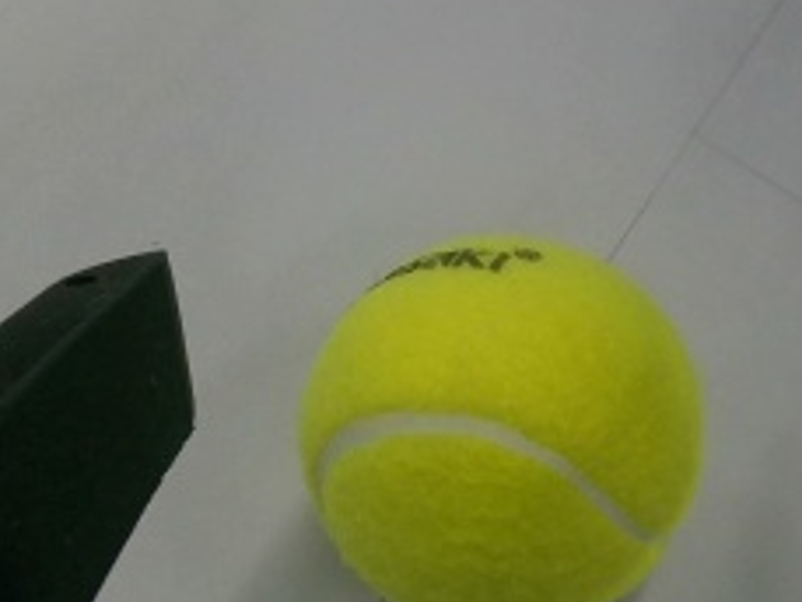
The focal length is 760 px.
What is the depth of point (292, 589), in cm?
14.9
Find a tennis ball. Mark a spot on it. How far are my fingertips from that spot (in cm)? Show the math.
Where the fingertips would meet: at (517, 321), depth: about 10.8 cm
Tennis ball: at (502, 400), depth: about 10.1 cm
Ahead = object depth - fingertip depth = 10.1 - 10.8 = -0.7 cm
Right of the fingertips: about -0.2 cm
Down from the fingertips: about 1.1 cm
Distance = sqrt(ahead^2 + right^2 + down^2) = sqrt((-0.7)^2 + (-0.2)^2 + 1.1^2) = 1.3 cm
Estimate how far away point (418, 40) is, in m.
0.20
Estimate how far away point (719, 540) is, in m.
0.17
